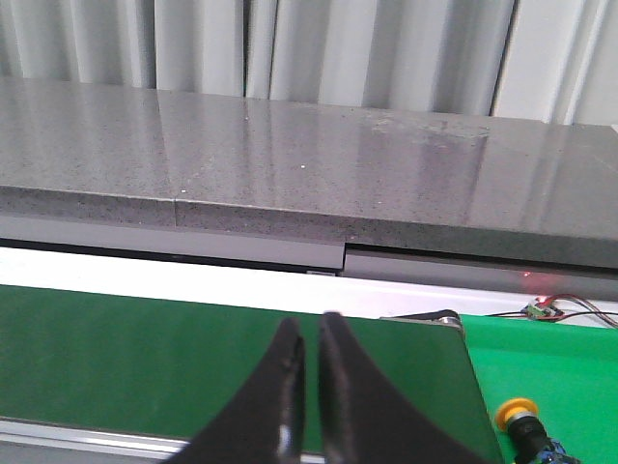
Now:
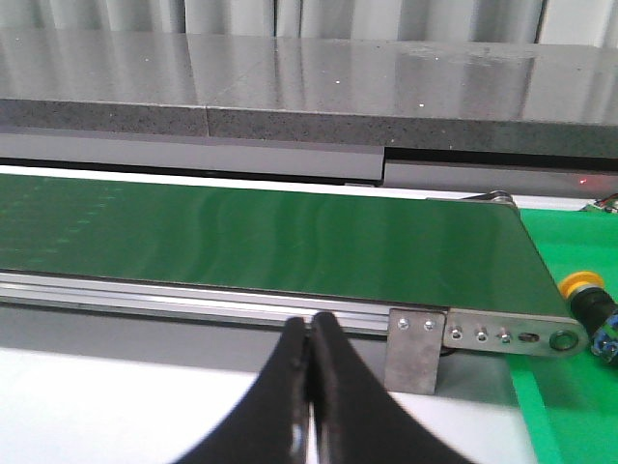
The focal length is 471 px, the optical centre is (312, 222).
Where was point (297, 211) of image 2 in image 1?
[259, 334]
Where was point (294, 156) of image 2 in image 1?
[259, 245]
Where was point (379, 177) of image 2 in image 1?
[340, 266]
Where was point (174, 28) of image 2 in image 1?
[144, 80]
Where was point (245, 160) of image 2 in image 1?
[211, 248]
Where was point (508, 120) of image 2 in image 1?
[457, 225]
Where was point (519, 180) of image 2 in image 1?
[468, 275]
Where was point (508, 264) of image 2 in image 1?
[450, 405]
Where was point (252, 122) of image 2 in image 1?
[219, 215]
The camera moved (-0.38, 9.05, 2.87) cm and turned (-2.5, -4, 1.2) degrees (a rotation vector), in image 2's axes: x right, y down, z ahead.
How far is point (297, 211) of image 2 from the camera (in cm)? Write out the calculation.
Match in image 1: (259, 334)
Lens distortion: small
Corrected for the turn = (259, 334) rotated by (2.5, 4, -1.2) degrees = (295, 313)
Disparity in y = 313 - 211 = 102 px
Pixels from centre = 313 - 222 = 91 px
Depth = (focal length * move down - pixels from centre * move ahead) / disparity = (471 * 9.05 - 91 * 2.87) / 102 = (4262.55 - 261.17) / 102 = 4001.38 / 102 = 39.2 cm
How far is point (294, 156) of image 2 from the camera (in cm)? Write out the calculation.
Match in image 1: (259, 245)
Lens distortion: small
Corrected for the turn = (259, 245) rotated by (2.5, 4, -1.2) degrees = (292, 225)
Disparity in y = 225 - 156 = 69 px
Pixels from centre = 225 - 222 = 3 px
Depth = (focal length * move down - pixels from centre * move ahead) / disparity = (471 * 9.05 - 3 * 2.87) / 69 = (4262.55 - 8.61) / 69 = 4253.94 / 69 = 61.7 cm
